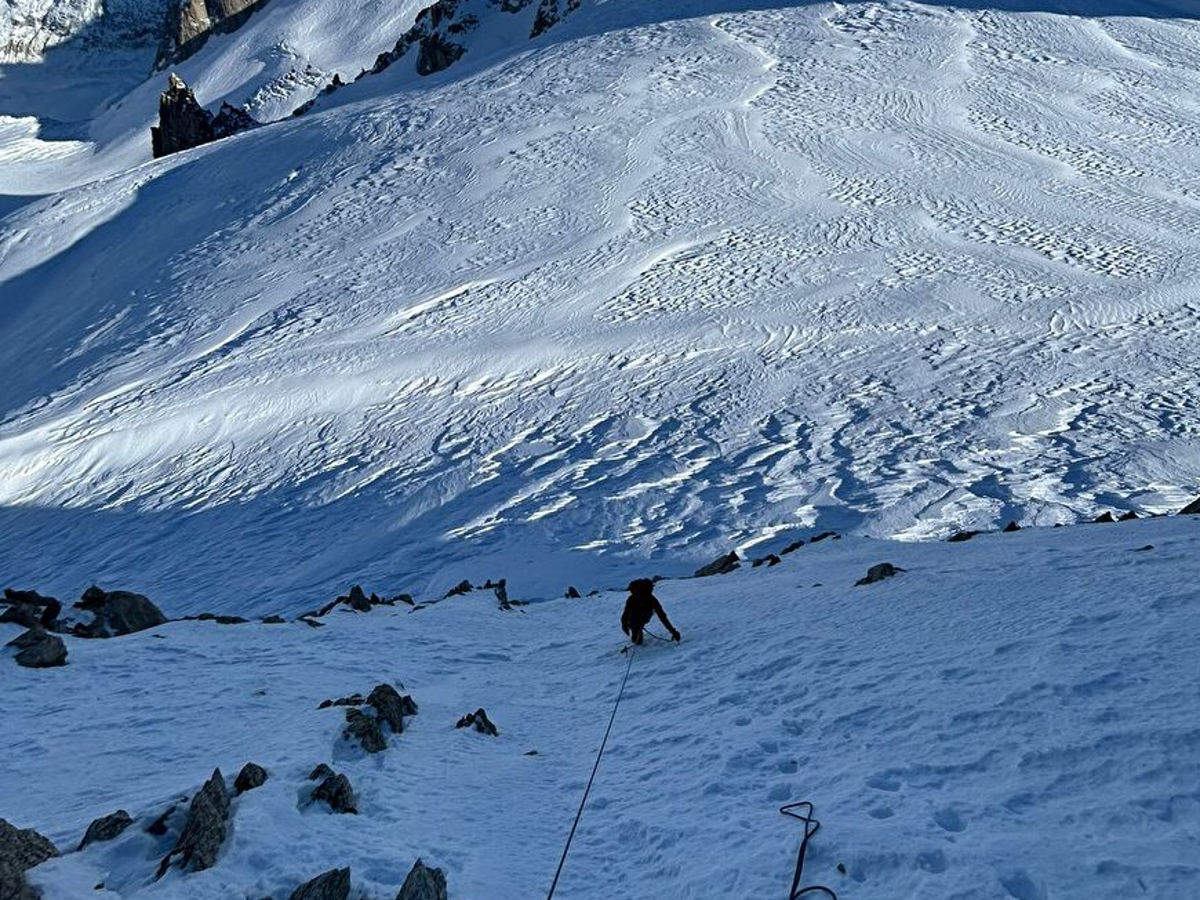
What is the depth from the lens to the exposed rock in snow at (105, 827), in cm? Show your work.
Opposite edges: (79, 841), (134, 819)
True size parallel to the image plane ≈ 31.9 cm
Size in pixels = √((134 - 79)² + (841 - 819)²) = 59 px
Focal length ≈ 830 px
Depth = focal length · true size / size in pixels = 830 · 31.9 / 59 = 448.8 cm
